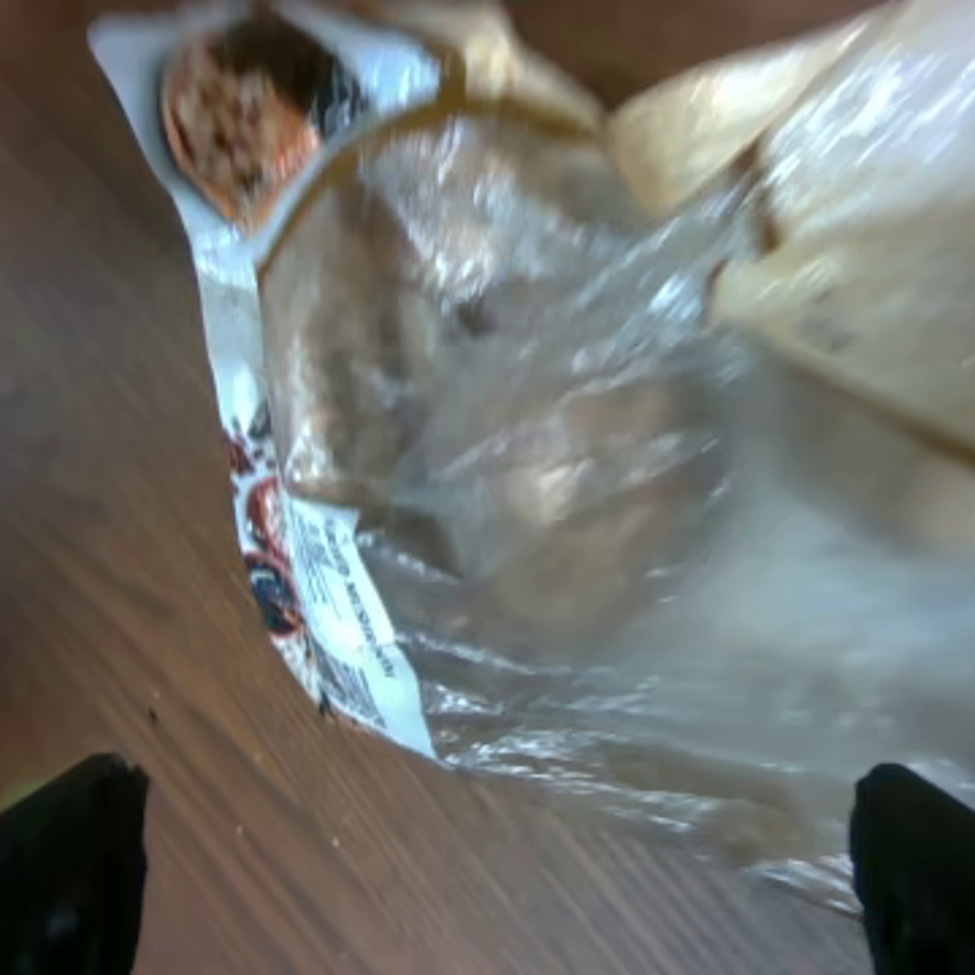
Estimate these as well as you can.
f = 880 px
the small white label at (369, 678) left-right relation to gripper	left
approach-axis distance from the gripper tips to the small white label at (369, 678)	4.3 cm
